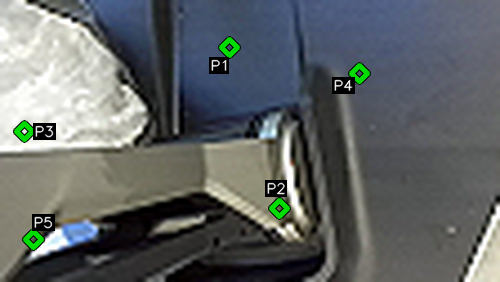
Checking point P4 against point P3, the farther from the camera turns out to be point P4.
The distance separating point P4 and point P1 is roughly 6.7 inches.
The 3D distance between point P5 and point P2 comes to 7.7 inches.
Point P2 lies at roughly 12.6 inches from the camera.
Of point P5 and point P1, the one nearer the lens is point P5.
